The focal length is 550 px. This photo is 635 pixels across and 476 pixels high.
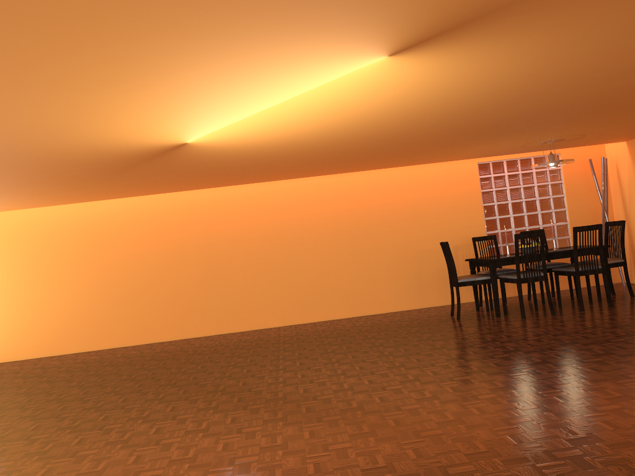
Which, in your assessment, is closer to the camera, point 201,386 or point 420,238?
point 201,386

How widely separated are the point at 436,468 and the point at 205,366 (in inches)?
117

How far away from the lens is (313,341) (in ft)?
17.4

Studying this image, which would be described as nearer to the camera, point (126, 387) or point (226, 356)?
point (126, 387)

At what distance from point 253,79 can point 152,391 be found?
8.30 ft

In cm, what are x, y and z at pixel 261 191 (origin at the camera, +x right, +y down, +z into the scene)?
(-68, -56, 670)

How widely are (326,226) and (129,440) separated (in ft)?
13.7

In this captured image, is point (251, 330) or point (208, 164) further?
point (251, 330)

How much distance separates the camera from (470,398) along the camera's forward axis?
9.61 ft

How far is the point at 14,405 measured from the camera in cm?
411

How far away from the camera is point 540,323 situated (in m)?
4.82

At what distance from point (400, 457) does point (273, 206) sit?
4.71m

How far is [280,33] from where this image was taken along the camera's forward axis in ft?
6.78

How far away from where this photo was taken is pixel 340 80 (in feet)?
9.04

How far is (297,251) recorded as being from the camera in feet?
22.0

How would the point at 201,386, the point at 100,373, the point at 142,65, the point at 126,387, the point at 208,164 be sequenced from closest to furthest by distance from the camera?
the point at 142,65
the point at 201,386
the point at 126,387
the point at 208,164
the point at 100,373

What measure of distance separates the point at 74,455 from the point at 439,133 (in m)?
3.46

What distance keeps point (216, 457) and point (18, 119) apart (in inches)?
75.6

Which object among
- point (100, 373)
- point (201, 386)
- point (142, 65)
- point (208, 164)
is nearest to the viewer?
point (142, 65)

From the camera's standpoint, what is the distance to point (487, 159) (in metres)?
6.88

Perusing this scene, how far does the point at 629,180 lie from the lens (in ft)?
21.6

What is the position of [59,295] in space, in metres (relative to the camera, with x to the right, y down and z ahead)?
(-3.06, 0.69, 6.52)

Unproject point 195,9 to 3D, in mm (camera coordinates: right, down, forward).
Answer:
(-398, -743, 1789)
